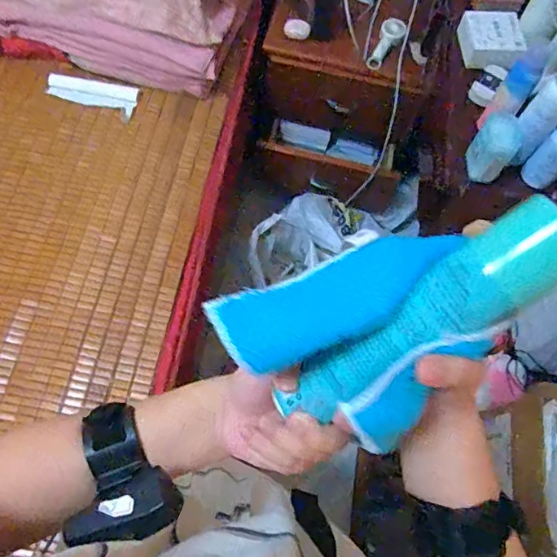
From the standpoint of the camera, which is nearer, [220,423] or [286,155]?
[220,423]

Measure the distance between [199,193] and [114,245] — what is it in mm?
201

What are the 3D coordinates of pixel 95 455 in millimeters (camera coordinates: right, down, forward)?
(-123, 119, 328)

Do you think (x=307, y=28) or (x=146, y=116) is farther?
(x=307, y=28)

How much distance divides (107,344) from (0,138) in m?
0.53

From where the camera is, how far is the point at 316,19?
1.31 meters

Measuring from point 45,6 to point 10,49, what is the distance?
0.13 meters

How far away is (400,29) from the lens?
3.905 feet

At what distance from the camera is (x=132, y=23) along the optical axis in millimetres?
1058

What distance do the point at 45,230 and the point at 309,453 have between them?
0.83 metres

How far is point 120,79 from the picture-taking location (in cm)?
108.9

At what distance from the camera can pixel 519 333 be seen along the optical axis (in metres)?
0.81

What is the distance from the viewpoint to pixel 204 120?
3.532ft

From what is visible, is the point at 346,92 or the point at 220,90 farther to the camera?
the point at 346,92

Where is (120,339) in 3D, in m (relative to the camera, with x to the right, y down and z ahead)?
(-0.283, 0.111, 0.874)

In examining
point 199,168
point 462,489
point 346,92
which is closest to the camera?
point 462,489

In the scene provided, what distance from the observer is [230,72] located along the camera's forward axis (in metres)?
1.13

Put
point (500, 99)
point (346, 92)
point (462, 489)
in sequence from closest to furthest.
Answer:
point (462, 489)
point (500, 99)
point (346, 92)

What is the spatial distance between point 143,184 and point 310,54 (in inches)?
26.17

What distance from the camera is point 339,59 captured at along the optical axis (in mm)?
1375

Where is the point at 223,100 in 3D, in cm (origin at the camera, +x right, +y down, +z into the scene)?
(-12.5, -40.3, 110.1)

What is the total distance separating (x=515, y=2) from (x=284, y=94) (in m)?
0.67

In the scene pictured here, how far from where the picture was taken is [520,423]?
618 millimetres
